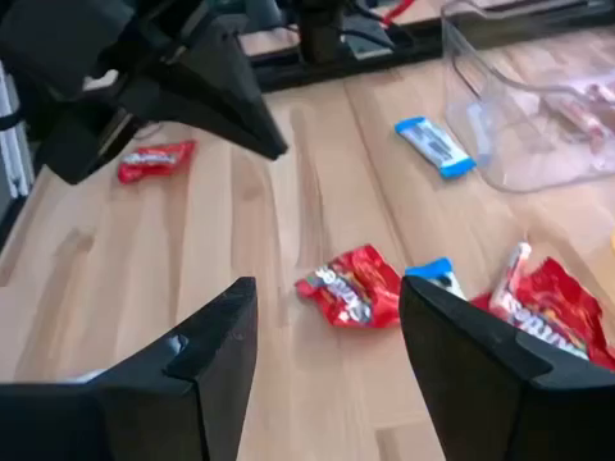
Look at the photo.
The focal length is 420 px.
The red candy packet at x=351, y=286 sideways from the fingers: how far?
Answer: right 2.7 centimeters
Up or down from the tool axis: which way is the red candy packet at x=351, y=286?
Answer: down
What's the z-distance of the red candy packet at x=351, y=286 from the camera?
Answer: 30.3 centimeters
